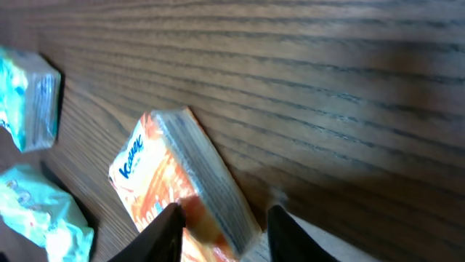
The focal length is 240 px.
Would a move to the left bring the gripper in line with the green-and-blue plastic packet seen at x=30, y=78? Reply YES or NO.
YES
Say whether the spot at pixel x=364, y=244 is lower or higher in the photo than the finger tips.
In the photo, the spot at pixel x=364, y=244 appears lower than the finger tips.
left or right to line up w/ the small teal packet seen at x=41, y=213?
Going by the photo, left.
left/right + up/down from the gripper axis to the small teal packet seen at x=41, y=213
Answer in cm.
To line the gripper up with the small teal packet seen at x=41, y=213 in its own frame, it should move 16.1 centimetres to the left and 7.5 centimetres down.
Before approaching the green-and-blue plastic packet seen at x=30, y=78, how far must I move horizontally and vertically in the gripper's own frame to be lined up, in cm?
Shift 15.2 centimetres to the left and 3.3 centimetres up.
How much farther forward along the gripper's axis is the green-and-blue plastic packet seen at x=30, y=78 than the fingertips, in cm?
10.4 centimetres ahead.
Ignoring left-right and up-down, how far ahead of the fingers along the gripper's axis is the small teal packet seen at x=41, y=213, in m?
The small teal packet seen at x=41, y=213: 0.077 metres.
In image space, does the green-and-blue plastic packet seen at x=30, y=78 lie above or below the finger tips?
In the frame, the green-and-blue plastic packet seen at x=30, y=78 is above the finger tips.
